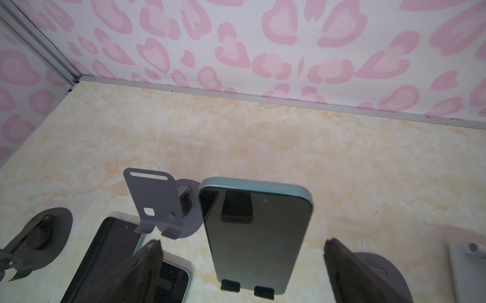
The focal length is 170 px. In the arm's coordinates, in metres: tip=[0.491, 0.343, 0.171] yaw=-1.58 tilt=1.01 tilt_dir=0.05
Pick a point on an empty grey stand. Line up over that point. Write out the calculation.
Empty grey stand: pixel (154, 199)
Where the gripper would land: (245, 252)
Gap right in the image ≈ -0.106 m
Gap up in the image ≈ 0.051 m
Image right, in the arm's axes = (cos(yaw), sin(yaw)) = (cos(-1.58), sin(-1.58)) = (-0.009, -1.000)
Image up, in the arm's axes = (-sin(yaw), cos(yaw)) = (1.000, -0.009)
Move = gap right × image right + gap up × image up = -0.106 × (-0.009, -1.000) + 0.051 × (1.000, -0.009) = (0.052, 0.106) m
New position = tip + move = (0.491, 0.343) + (0.052, 0.106) = (0.543, 0.449) m
Length of the move = √(0.052² + 0.106²) = 0.118 m
Lined up before moving (within 0.02 m)? 0.118 ≥ 0.02, so no
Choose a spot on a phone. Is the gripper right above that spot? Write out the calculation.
Phone: pixel (255, 236)
Where the gripper would land: (245, 252)
Gap right in the image ≈ 0.008 m
Gap up in the image ≈ 0.009 m
Image right, in the arm's axes = (cos(yaw), sin(yaw)) = (cos(-1.58), sin(-1.58)) = (-0.009, -1.000)
Image up, in the arm's axes = (-sin(yaw), cos(yaw)) = (1.000, -0.009)
Move = gap right × image right + gap up × image up = 0.008 × (-0.009, -1.000) + 0.009 × (1.000, -0.009) = (0.009, -0.008) m
New position = tip + move = (0.491, 0.343) + (0.009, -0.008) = (0.500, 0.335) m
Length of the move = √(0.009² + (-0.008)²) = 0.012 m
Lined up (within 0.02 m)? 0.012 < 0.02, so yes
